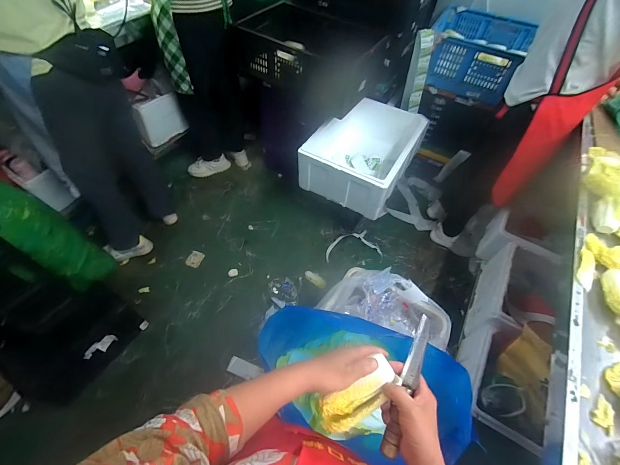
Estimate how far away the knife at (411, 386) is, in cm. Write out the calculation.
Edges: (426, 316), (388, 457)
True size across the line of sight ≈ 22.1 cm
Size in pixels = √((426 - 388)² + (457 - 316)²) = 146 px
Focal length ≈ 290 px
Distance from the camera = focal length × true size / size in pixels = 290 × 22.1 / 146 = 43.9 cm
